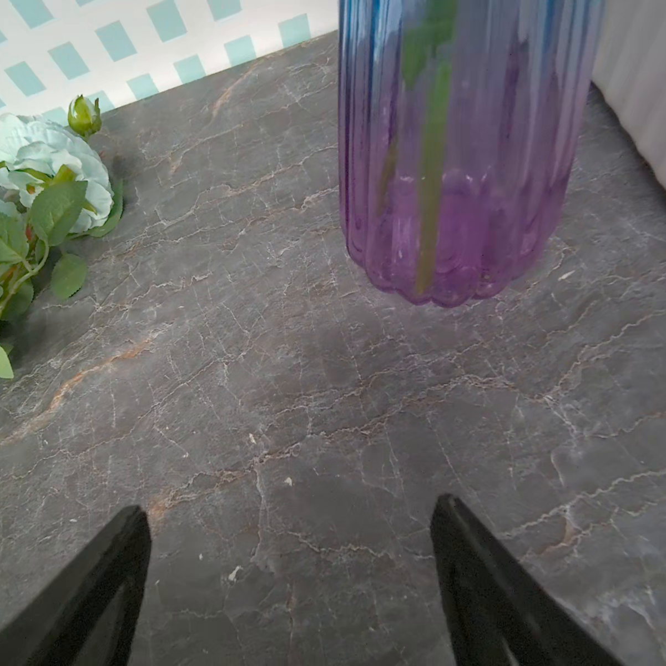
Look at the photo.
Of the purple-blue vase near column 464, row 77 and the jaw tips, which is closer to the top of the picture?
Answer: The purple-blue vase near column 464, row 77 is closer to the top edge than the jaw tips.
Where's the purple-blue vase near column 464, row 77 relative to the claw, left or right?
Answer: The purple-blue vase near column 464, row 77 is positioned to the gripper's right.
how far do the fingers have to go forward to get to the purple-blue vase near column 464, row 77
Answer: The along-axis distance from the fingertips to the purple-blue vase near column 464, row 77 works out to 8.8 centimeters.
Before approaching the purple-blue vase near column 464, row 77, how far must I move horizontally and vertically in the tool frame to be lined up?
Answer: Aligning the claw with the purple-blue vase near column 464, row 77 in the end effector's frame takes 6.1 centimeters right and 10.1 centimeters up.
